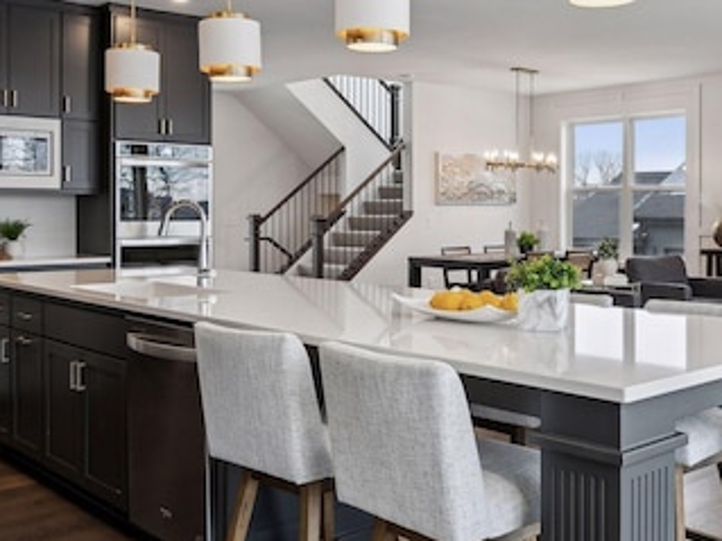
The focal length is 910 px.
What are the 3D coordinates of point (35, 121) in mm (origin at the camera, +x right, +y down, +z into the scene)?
(-2125, -985, 6114)

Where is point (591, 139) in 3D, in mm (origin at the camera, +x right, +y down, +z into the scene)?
(2750, -1562, 10592)

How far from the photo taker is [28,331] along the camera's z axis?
4160 mm

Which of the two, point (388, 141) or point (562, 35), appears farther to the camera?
point (388, 141)

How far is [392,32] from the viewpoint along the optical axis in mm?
3121

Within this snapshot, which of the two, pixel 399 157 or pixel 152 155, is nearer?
pixel 152 155

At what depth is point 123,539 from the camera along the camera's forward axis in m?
3.48

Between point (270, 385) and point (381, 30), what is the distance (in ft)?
4.50

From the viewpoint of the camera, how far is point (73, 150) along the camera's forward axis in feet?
20.6

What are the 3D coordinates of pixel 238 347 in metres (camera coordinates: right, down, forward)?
(-0.31, 0.20, 2.42)

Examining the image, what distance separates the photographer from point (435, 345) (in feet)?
7.51

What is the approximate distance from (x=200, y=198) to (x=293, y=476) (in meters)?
4.51

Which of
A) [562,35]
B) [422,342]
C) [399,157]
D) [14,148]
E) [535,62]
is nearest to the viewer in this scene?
[422,342]

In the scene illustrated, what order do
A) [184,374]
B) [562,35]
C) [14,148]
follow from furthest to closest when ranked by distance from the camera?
1. [562,35]
2. [14,148]
3. [184,374]

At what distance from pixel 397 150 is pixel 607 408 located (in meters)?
8.78

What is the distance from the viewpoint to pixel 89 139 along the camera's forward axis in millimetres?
6343

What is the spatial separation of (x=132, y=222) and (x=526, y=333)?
4.41 m

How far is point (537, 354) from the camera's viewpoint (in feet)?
6.92

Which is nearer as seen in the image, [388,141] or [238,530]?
[238,530]

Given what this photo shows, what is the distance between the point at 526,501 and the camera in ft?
6.71

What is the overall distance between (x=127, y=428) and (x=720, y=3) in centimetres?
490

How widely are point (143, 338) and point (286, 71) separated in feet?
21.7

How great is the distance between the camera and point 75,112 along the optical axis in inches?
247
